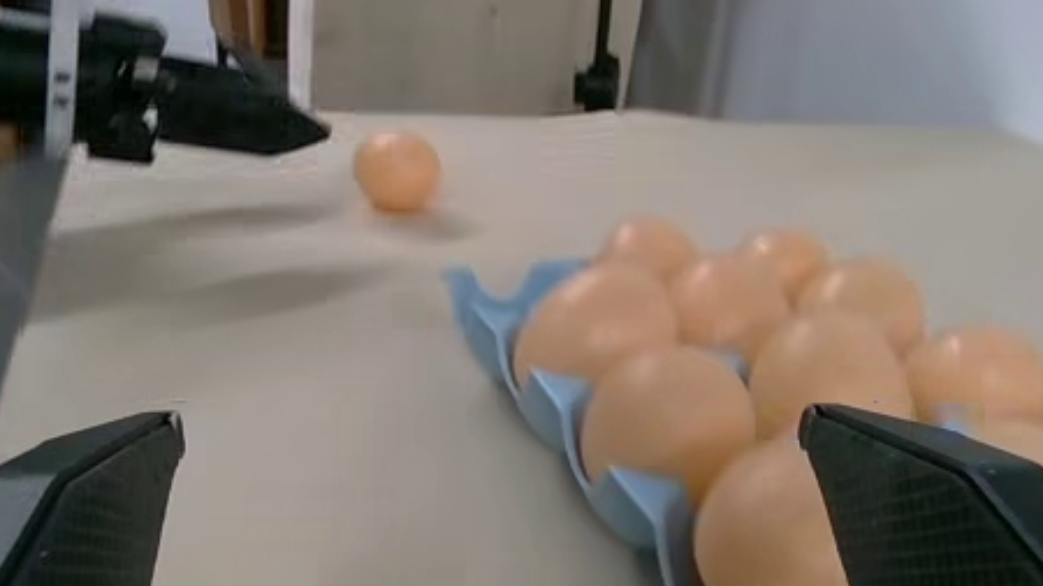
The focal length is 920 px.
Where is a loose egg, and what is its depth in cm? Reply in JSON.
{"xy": [397, 167], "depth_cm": 43.6}
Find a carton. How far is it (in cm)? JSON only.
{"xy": [640, 506], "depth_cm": 20.0}
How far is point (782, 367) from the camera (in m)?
0.235
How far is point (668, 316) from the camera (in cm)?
25.6
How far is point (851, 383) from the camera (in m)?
0.224
